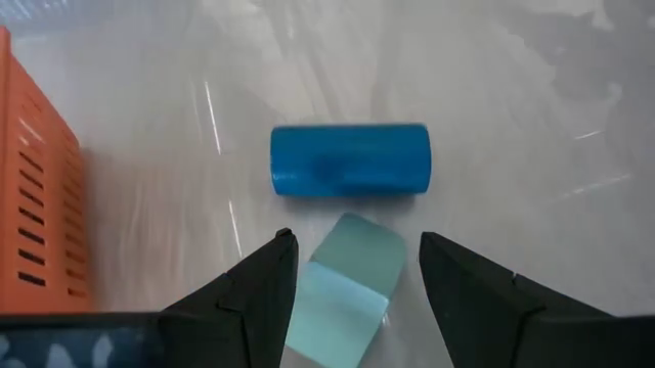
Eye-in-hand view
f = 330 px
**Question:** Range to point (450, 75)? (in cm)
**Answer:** around 17.8 cm

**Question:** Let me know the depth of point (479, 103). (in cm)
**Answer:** around 17.1 cm

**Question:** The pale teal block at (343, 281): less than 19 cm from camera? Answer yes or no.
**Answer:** yes

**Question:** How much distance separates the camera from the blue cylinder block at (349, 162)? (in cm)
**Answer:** around 13.2 cm

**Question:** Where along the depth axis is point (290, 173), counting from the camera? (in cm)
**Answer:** around 13.3 cm

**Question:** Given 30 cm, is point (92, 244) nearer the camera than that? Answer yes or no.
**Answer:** yes

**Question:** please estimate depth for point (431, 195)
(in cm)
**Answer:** around 15.0 cm

